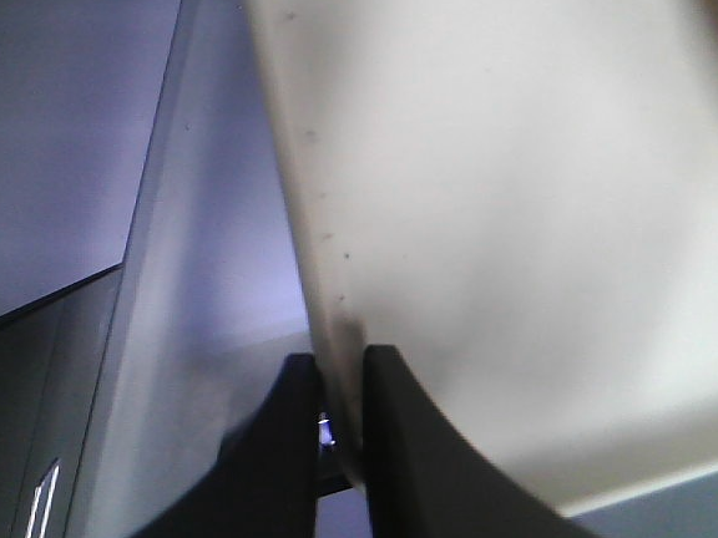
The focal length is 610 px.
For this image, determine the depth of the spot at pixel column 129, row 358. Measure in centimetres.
98.6 cm.

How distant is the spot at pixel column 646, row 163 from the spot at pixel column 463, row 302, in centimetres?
5.7 cm.

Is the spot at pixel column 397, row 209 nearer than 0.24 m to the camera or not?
Yes.

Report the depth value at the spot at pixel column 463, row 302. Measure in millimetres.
140 mm.

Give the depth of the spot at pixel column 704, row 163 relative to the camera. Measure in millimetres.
154 mm.

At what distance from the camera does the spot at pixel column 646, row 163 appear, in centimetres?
15.0 cm.

